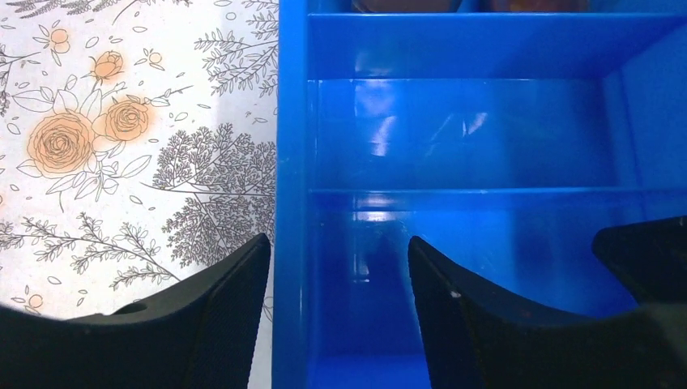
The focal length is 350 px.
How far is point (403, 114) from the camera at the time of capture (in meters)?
0.211

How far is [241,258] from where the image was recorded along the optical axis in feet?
0.374

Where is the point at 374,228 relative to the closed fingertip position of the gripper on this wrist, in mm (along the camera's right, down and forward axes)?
(19, -1, 49)

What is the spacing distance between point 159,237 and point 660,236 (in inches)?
9.38

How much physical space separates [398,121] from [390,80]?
0.087ft

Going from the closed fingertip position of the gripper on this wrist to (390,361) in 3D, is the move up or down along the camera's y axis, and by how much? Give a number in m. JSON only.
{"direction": "down", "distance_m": 0.069}

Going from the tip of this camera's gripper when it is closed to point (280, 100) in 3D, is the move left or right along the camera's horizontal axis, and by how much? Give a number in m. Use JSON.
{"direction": "left", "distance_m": 0.021}

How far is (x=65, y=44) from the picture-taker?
0.220 m

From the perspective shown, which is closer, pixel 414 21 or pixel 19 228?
pixel 414 21

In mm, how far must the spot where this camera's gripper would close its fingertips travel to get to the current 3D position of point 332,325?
65

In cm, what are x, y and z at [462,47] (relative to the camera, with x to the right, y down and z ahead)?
(6.2, -8.0, 18.3)

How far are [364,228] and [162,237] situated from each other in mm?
117

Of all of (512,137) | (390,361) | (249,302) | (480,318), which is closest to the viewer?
(480,318)

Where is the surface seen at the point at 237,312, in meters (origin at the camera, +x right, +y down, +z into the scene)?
(-0.032, 0.034, 0.105)

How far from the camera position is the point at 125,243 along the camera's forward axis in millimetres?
200

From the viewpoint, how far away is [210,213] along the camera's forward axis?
204 millimetres

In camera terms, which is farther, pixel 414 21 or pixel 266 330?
pixel 266 330

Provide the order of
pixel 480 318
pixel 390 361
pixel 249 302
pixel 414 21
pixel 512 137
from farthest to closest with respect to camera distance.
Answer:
1. pixel 512 137
2. pixel 390 361
3. pixel 414 21
4. pixel 249 302
5. pixel 480 318

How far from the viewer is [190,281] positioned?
94mm

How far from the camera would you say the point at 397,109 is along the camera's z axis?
0.211m

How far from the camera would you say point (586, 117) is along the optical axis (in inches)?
8.34

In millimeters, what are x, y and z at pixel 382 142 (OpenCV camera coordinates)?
(22, -33, 208)

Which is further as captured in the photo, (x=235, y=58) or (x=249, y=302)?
(x=235, y=58)

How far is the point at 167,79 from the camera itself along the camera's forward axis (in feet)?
0.712

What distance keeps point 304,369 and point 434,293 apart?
4.8 cm

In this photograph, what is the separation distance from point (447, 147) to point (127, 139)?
19.4 centimetres
